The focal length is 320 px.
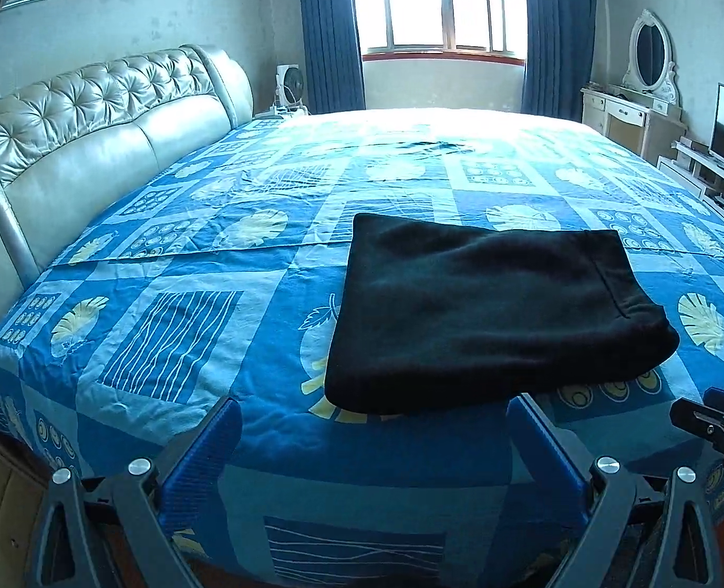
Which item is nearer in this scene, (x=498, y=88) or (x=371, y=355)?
(x=371, y=355)

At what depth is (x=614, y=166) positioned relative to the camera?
69.6 centimetres

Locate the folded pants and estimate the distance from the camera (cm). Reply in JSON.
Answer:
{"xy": [486, 314], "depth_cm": 23.0}

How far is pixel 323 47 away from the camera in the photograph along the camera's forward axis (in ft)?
7.337

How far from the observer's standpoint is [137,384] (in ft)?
0.841

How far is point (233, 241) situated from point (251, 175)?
355 mm

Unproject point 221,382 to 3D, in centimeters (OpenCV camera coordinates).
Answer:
(-12.3, 7.5, 25.6)

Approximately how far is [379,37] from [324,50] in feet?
1.826

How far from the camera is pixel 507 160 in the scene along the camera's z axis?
68.0cm

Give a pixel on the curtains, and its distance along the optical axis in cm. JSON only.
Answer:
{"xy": [331, 41], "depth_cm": 219.8}

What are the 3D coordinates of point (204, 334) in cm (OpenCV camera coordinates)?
(-16.5, 4.1, 30.8)

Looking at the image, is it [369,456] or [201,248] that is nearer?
[369,456]

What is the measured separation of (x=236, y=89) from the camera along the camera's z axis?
1.364m

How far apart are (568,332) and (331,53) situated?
302.0cm

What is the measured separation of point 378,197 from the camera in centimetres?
53.2

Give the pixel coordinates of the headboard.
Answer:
(87, 141)

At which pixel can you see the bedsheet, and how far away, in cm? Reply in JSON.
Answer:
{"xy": [182, 282], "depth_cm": 39.0}

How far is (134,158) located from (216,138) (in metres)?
0.522

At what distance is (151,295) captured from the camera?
0.374 m

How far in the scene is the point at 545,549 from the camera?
0.167 meters

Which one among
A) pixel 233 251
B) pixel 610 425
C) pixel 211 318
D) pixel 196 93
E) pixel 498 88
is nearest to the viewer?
pixel 610 425
